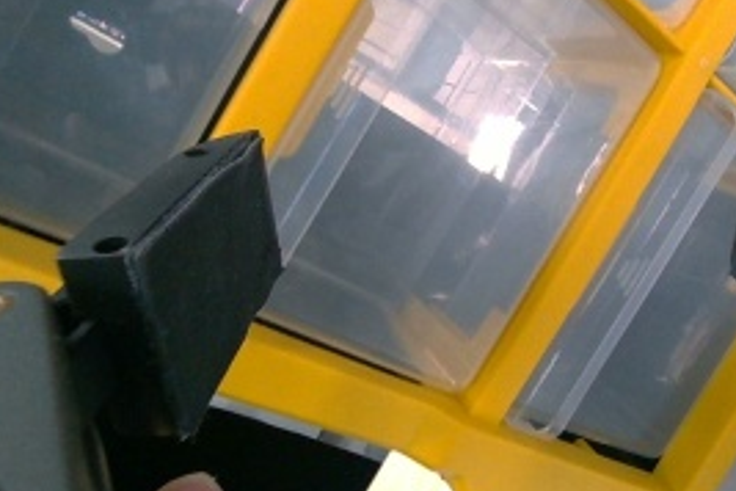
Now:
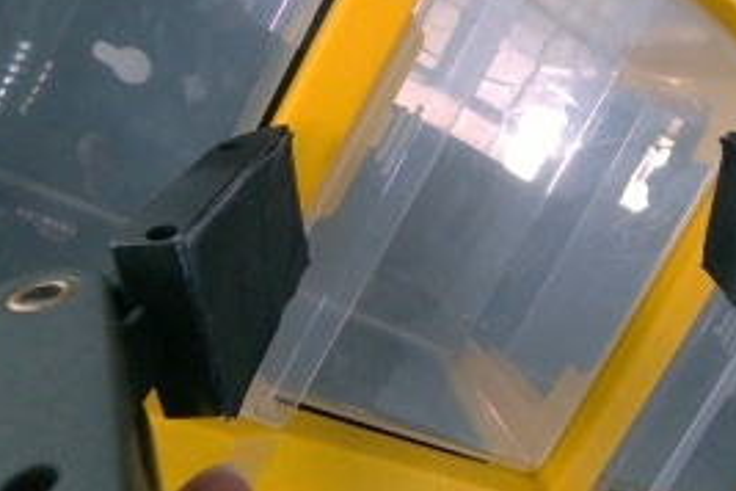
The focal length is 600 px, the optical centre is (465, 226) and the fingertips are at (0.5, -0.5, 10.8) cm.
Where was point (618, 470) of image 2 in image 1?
[531, 398]
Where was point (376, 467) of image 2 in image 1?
[322, 375]
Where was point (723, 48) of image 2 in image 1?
[626, 42]
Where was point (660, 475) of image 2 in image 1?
[564, 402]
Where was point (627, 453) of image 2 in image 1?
[538, 383]
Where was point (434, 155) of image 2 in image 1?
[374, 119]
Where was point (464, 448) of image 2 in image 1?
[400, 368]
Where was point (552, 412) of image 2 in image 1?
[475, 345]
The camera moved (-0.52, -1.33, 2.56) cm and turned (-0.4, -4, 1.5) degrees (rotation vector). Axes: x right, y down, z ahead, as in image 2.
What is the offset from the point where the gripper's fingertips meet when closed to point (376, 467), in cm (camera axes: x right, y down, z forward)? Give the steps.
Same point in image 1: (322, 375)
Lens distortion: small
Without the rotation = (322, 375) rotated by (0.4, 4, -1.5) degrees = (370, 372)
Parallax in y = 372 - 467 = -95 px
Pixels from centre = 372 - 226 = 146 px
Depth = (focal length * move down - pixels from centre * move ahead) / parallax = (600 * (-1.33) - 146 * 2.56) / (-95) = (-798 - 373.76) / (-95) = -1171.76 / (-95) = 12.3 cm
Right of the camera = (x - centre x) * depth / focal length = (376 - 465) * 12.3 / 600 = -1.8 cm
Down from the camera = (y - centre y) * depth / focal length = (467 - 226) * 12.3 / 600 = 4.9 cm
From the fingertips = (right, down, depth) - fingertips = (-1.8, 4.9, 12.3) - (0.5, -0.5, 10.8) = (-2.3, 5.4, 1.5) cm
Would closing now pinch that exact spot? no
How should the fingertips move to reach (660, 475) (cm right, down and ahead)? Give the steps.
Same point in image 1: (564, 402)
Lens distortion: small
Without the rotation = (564, 402) rotated by (0.4, 4, -1.5) degrees = (612, 397)
Parallax in y = 397 - 475 = -78 px
Pixels from centre = 397 - 226 = 171 px
Depth = (focal length * move down - pixels from centre * move ahead) / parallax = (600 * (-1.33) - 171 * 2.56) / (-78) = (-798 - 437.76) / (-78) = -1235.76 / (-78) = 15.8 cm
Right of the camera = (x - centre x) * depth / focal length = (660 - 465) * 15.8 / 600 = 5.1 cm
Down from the camera = (y - centre y) * depth / focal length = (475 - 226) * 15.8 / 600 = 6.6 cm
From the fingertips = (right, down, depth) - fingertips = (5.1, 6.6, 15.8) - (0.5, -0.5, 10.8) = (4.6, 7.1, 5.0) cm
Would closing now pinch that exact spot? no
